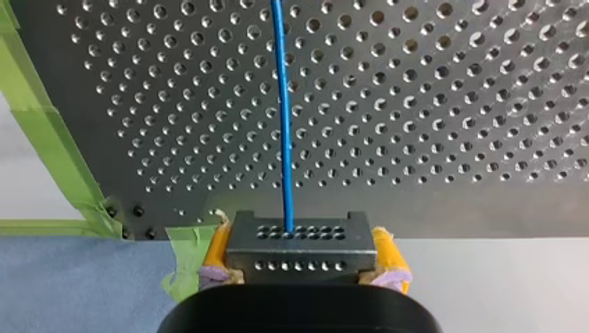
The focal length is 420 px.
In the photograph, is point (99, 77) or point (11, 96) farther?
point (11, 96)

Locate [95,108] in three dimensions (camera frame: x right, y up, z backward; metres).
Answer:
(-0.161, 0.055, -0.336)

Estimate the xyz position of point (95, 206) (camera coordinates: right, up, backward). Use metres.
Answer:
(-0.196, -0.027, -0.408)

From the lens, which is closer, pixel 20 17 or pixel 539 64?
pixel 539 64

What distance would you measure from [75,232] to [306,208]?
261 millimetres

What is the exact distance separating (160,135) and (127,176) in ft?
0.209

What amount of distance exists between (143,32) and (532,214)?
1.077ft

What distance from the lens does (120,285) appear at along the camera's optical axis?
1.748 ft

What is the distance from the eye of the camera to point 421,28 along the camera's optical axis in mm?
262

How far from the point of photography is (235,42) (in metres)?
0.284

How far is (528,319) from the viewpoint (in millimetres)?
427

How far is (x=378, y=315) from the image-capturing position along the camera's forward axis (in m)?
0.078

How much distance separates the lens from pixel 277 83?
0.300 meters

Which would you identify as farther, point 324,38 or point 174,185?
point 174,185

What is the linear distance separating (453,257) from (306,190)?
15.1cm

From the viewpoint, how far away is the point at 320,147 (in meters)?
0.328

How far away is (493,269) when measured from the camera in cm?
38.7

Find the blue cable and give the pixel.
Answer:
(284, 125)
